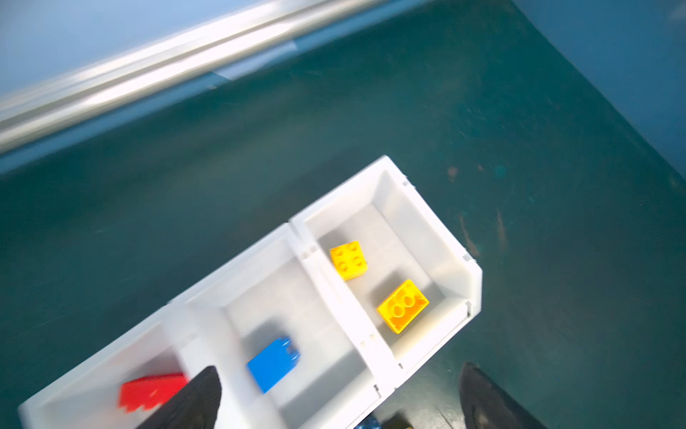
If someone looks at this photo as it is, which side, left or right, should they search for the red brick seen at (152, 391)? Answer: left
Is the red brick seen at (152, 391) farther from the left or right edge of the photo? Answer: right
